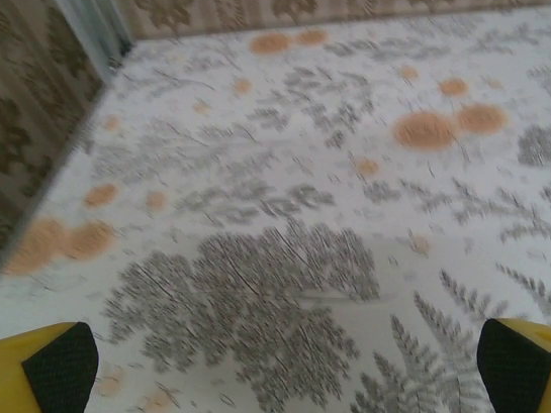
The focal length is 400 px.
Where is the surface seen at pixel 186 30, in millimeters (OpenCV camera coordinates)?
(-103, -205, 451)

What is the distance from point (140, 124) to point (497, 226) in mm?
276

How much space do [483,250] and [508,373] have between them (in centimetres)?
14.6

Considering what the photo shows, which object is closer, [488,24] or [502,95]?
[502,95]

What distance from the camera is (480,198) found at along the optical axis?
0.235 meters

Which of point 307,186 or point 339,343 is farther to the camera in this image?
point 307,186

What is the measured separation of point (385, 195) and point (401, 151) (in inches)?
1.57

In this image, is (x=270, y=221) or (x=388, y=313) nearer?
(x=388, y=313)

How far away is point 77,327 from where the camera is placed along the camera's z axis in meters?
0.090

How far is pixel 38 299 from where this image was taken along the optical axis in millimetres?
241

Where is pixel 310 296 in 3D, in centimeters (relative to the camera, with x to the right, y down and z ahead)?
(1.9, 4.9, 21.5)

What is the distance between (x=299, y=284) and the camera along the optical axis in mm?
220

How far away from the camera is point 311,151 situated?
0.280 metres

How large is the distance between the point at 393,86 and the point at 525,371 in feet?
0.879

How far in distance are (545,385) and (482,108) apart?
253 mm

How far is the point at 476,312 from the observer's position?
0.196 meters

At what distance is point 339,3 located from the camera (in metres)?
0.406

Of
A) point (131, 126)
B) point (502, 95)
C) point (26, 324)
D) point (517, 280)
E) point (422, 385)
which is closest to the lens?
point (422, 385)

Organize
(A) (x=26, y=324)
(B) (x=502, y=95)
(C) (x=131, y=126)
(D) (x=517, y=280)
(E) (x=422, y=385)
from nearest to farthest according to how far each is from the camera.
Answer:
1. (E) (x=422, y=385)
2. (D) (x=517, y=280)
3. (A) (x=26, y=324)
4. (B) (x=502, y=95)
5. (C) (x=131, y=126)

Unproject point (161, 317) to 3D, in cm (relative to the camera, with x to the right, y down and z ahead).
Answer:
(-6.4, 6.2, 22.2)

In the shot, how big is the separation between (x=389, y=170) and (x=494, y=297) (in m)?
0.099

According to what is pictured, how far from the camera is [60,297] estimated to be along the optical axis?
24.0 centimetres

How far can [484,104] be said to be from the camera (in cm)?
28.2
